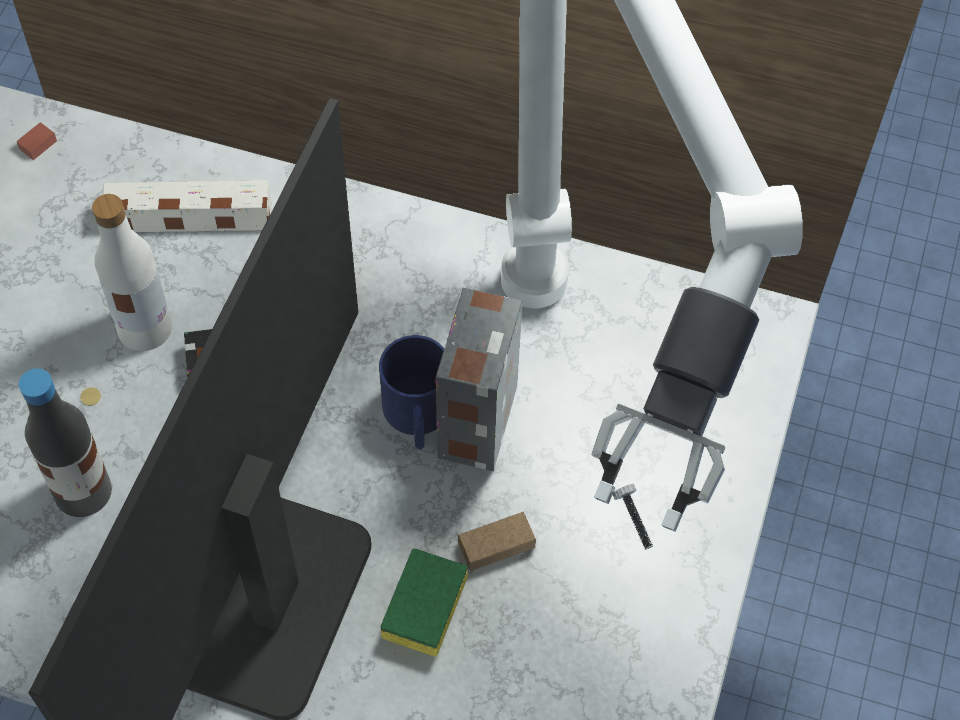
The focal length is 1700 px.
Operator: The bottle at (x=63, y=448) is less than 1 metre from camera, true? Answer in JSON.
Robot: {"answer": false}
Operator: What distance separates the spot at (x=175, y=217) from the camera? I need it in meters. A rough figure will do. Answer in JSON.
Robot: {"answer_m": 1.9}
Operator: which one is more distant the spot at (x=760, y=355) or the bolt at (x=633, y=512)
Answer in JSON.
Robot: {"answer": "spot at (x=760, y=355)"}
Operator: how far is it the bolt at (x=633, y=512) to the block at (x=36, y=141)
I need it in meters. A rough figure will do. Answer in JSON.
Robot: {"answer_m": 1.0}
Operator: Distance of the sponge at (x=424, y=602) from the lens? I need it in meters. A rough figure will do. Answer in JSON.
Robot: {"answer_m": 1.7}
